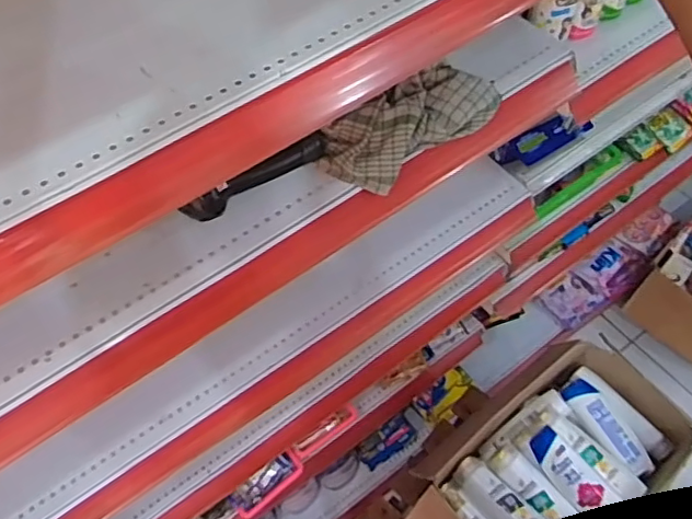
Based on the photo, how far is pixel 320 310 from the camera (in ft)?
2.723

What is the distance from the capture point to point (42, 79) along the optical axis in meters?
0.471

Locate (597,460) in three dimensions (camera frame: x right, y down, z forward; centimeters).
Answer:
(37.9, 30.3, 95.1)

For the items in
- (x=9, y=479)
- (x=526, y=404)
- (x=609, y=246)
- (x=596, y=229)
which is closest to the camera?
(x=9, y=479)

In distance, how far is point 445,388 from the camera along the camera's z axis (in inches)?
55.96

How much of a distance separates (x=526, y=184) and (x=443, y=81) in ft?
1.113

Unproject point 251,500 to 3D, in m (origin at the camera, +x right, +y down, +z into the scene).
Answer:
(-0.162, 0.413, 1.080)

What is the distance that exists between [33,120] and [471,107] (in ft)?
1.298

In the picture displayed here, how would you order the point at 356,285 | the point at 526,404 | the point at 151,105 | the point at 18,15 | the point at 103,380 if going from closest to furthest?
1. the point at 151,105
2. the point at 18,15
3. the point at 103,380
4. the point at 356,285
5. the point at 526,404

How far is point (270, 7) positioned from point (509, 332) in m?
1.298

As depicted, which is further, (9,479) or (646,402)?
(646,402)

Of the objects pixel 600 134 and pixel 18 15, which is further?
pixel 600 134

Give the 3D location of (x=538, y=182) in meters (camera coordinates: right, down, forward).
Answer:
(0.290, -0.117, 0.954)

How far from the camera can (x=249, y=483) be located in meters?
1.078

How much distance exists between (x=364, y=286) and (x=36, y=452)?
0.440 metres

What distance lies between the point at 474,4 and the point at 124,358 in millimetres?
450

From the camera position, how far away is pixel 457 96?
0.633 metres

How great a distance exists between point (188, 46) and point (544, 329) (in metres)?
1.348

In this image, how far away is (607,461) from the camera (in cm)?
94.3

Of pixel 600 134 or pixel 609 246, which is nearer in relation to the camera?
pixel 600 134

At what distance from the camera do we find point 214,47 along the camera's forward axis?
18.95 inches

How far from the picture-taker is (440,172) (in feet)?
2.185

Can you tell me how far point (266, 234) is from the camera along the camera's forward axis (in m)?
0.609
